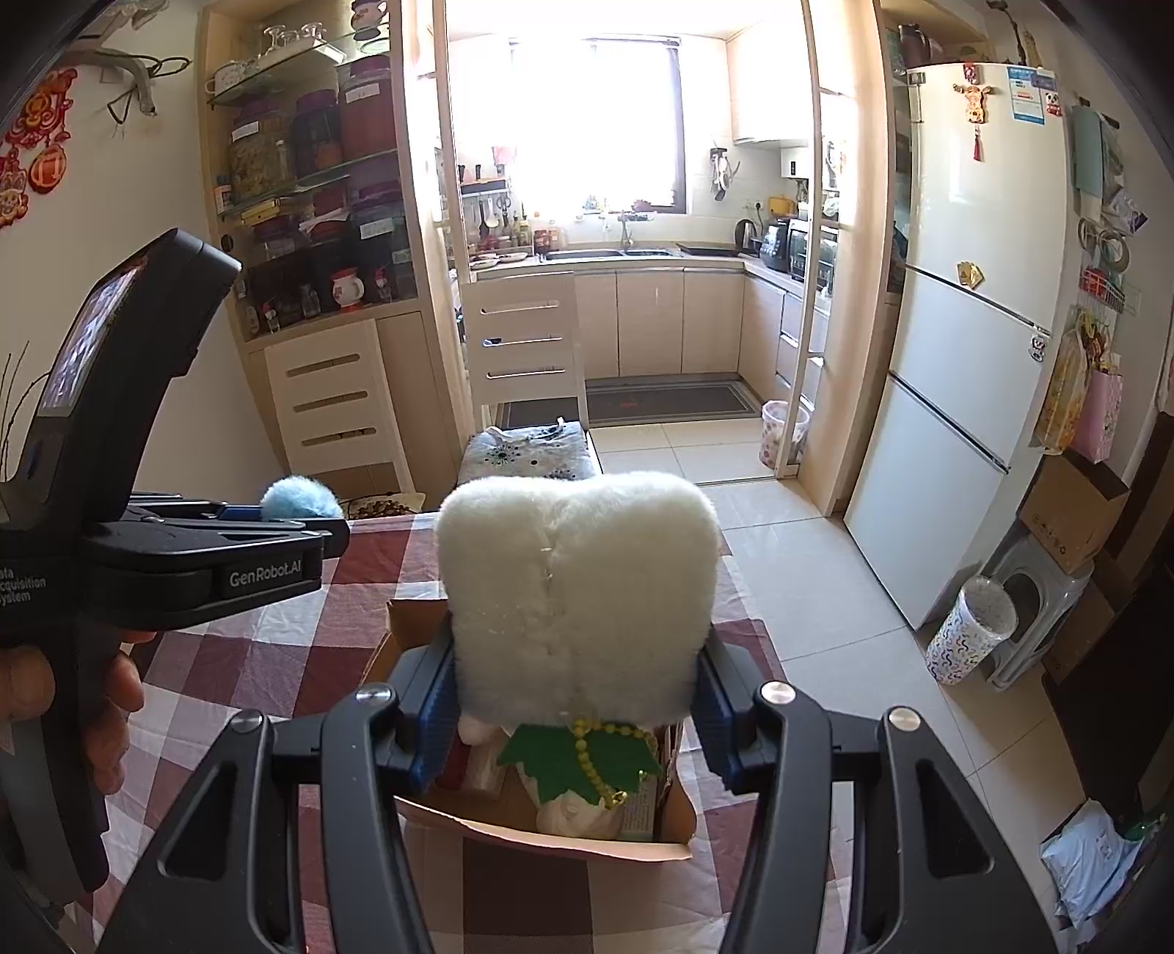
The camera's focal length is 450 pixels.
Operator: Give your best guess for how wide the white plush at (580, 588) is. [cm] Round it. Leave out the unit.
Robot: 6
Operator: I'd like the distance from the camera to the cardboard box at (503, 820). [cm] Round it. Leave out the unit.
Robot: 31
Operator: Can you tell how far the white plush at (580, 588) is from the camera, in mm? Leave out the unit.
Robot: 93
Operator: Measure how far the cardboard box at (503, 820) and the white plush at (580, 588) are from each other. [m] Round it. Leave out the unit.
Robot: 0.34
